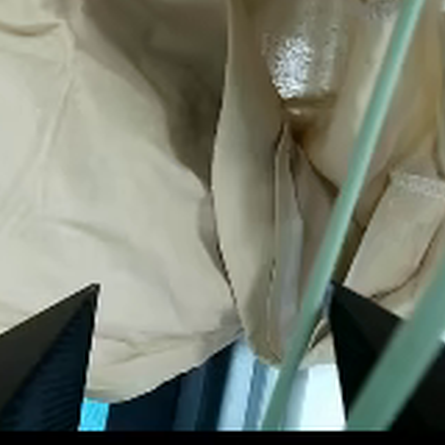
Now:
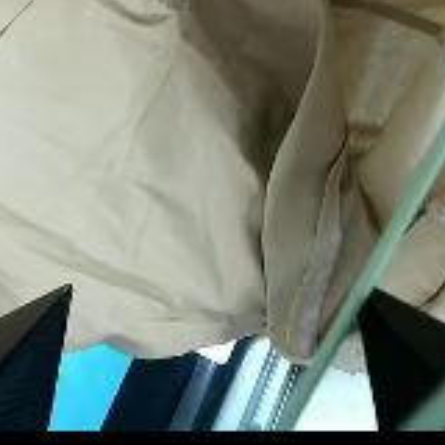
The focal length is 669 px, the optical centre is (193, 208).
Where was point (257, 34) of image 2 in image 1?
[163, 24]
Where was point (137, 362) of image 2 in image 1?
[114, 407]
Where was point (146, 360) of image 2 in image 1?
[121, 402]
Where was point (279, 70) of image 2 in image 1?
[197, 58]
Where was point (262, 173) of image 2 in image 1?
[204, 176]
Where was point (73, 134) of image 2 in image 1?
out of view
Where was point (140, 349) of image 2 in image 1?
[110, 395]
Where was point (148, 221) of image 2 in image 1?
[85, 258]
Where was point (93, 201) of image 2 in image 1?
[18, 252]
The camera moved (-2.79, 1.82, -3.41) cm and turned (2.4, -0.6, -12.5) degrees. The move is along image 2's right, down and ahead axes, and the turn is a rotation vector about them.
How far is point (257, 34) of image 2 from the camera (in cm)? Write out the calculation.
Match in image 1: (163, 24)
Lens distortion: small
With the camera's turn undone = (163, 24) rotated by (-2.4, 0.6, 12.5) degrees = (207, 52)
Disparity in x = 207 - 257 = -50 px
Pixels from centre = 207 - 193 = 14 px
Depth = (focal length * move right - pixels from centre * move ahead) / disparity = (669 * (-2.79) - 14 * (-3.41)) / (-50) = (-1866.51 - (-47.74)) / (-50) = -1818.77 / (-50) = 36.4 cm
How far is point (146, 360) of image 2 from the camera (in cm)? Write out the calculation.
Match in image 1: (121, 402)
Lens distortion: small
With the camera's turn undone = (121, 402) rotated by (-2.4, 0.6, 12.5) degrees = (83, 412)
Disparity in x = 83 - 146 = -63 px
Pixels from centre = 83 - 193 = -110 px
Depth = (focal length * move right - pixels from centre * move ahead) / disparity = (669 * (-2.79) - (-110) * (-3.41)) / (-63) = (-1866.51 - 375.1) / (-63) = -2241.61 / (-63) = 35.6 cm
